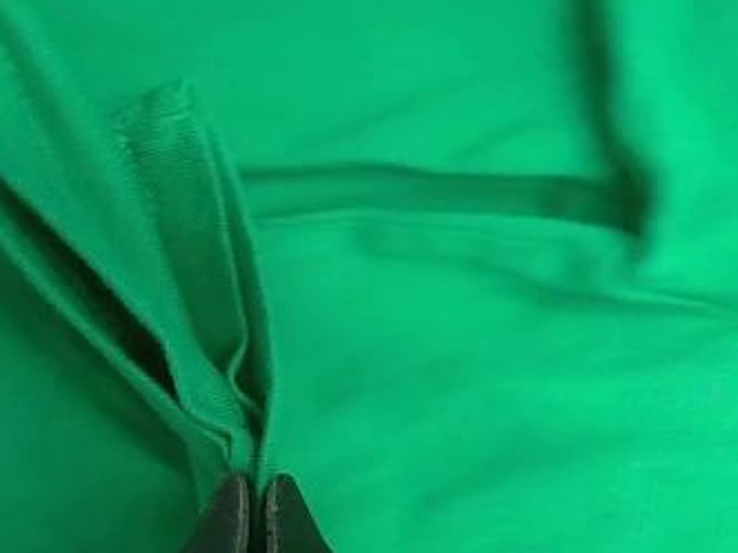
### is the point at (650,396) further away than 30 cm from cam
no

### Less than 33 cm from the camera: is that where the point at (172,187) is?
yes

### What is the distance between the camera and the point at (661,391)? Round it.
~21 cm

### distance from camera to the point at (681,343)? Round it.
~21 cm

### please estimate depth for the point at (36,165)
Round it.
~17 cm

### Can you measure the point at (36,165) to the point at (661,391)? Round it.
~15 cm

